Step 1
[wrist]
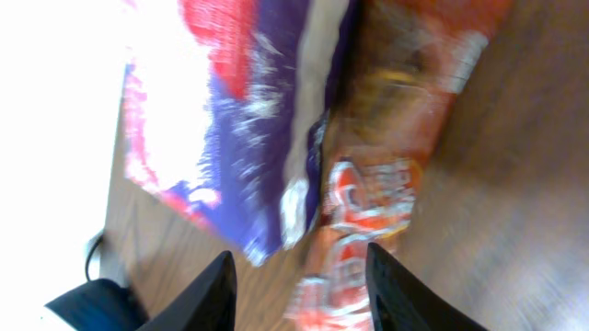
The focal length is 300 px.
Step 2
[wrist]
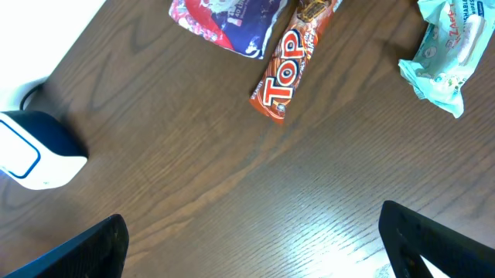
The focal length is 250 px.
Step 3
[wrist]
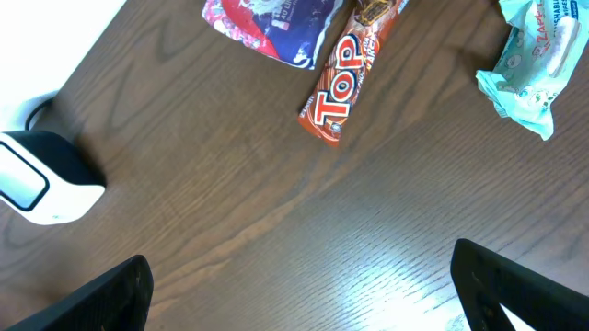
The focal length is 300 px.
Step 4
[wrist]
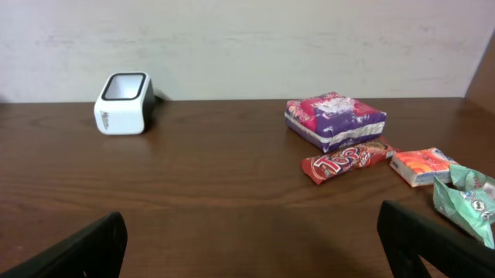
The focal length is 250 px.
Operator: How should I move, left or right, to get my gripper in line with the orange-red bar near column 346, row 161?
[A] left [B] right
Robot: B
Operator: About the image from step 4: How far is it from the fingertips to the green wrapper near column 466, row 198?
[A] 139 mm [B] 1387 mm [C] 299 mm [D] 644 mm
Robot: C
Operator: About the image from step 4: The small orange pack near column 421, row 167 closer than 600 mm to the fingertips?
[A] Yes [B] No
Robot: A
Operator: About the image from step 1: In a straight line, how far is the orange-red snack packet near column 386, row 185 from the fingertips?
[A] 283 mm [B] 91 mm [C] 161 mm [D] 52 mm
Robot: D
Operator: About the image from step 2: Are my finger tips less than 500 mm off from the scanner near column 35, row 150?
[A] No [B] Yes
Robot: B
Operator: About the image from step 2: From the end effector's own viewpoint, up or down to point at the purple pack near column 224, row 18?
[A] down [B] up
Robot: B
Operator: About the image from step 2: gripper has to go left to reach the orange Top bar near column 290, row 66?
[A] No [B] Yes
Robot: A
